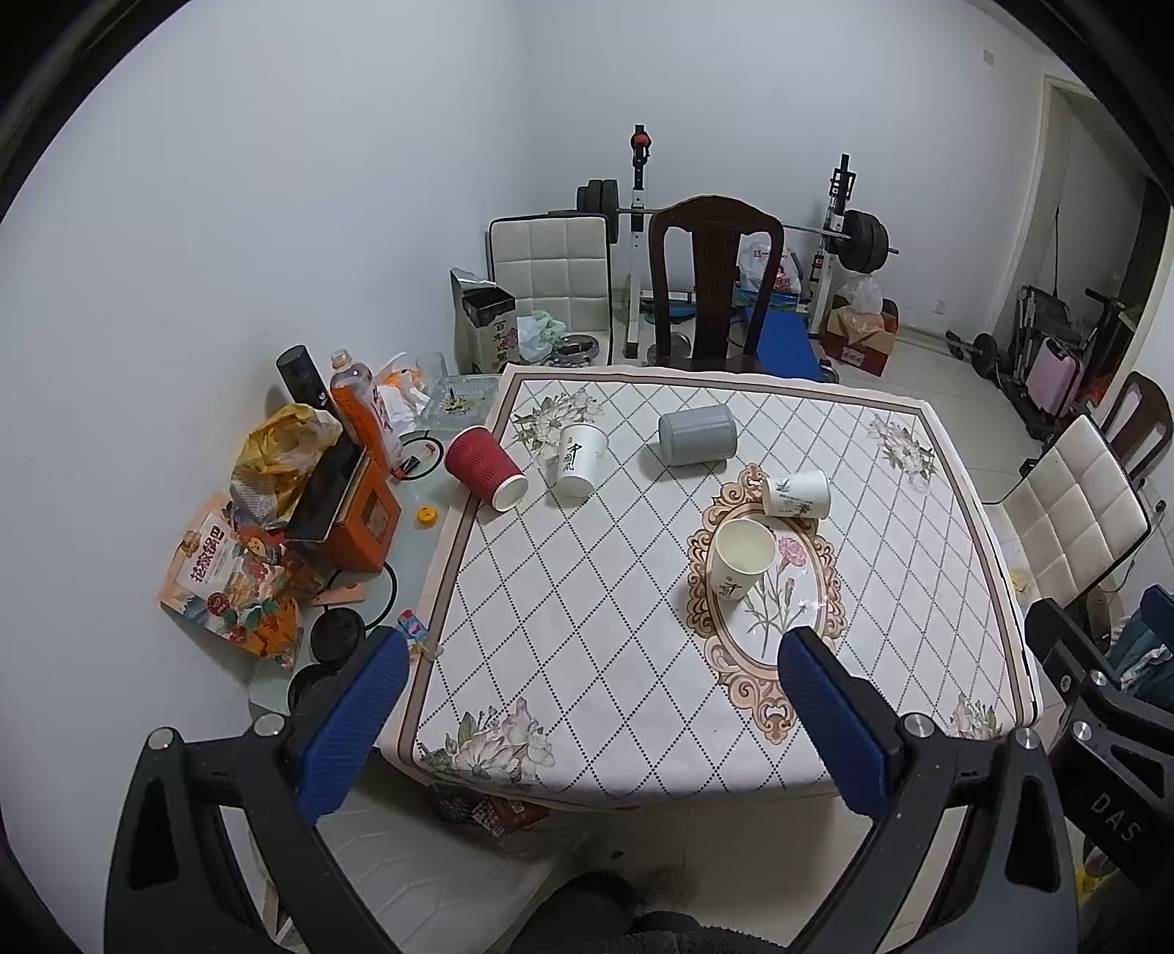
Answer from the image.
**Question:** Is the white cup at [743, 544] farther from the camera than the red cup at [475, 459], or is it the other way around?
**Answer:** the red cup

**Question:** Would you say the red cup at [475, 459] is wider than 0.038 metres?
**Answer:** yes

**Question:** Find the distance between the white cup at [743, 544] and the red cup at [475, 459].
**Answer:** 36.1 centimetres

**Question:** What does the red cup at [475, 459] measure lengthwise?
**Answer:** 12.6 centimetres

